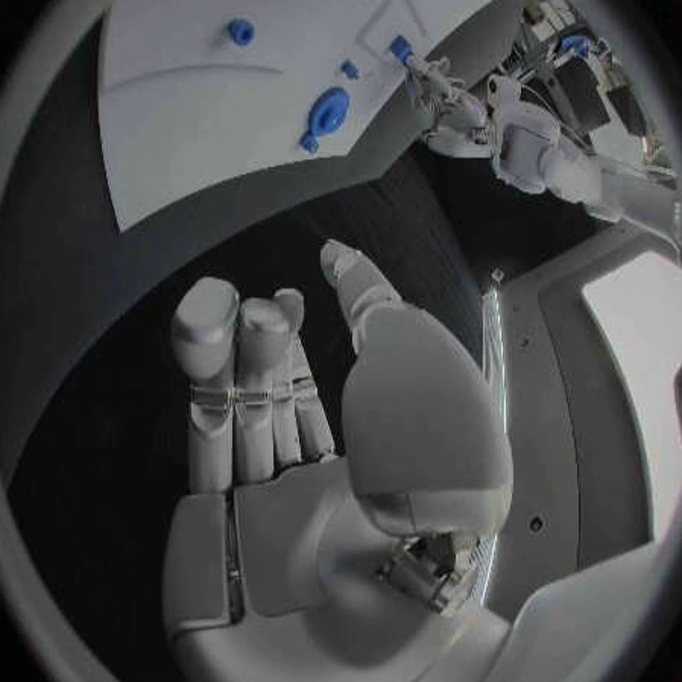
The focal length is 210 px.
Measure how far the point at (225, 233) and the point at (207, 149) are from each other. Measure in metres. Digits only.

0.158

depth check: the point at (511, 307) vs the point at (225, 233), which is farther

point at (511, 307)

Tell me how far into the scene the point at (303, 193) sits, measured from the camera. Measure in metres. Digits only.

0.380

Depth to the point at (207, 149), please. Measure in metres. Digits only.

0.128

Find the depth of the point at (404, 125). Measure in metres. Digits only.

0.405

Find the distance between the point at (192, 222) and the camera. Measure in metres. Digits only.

0.190

